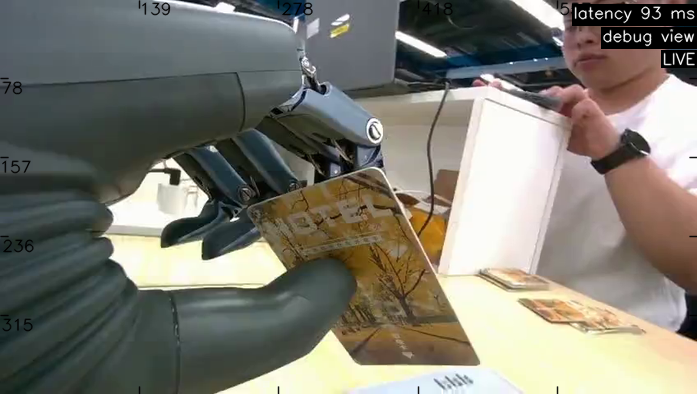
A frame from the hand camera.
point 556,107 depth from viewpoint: 54.3cm
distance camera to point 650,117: 63.2cm
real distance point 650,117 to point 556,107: 23.8cm
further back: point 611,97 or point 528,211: point 611,97
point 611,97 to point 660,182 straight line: 24.1cm
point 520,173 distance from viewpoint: 54.5cm
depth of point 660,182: 53.2cm
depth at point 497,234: 54.6cm
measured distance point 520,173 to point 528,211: 7.1cm
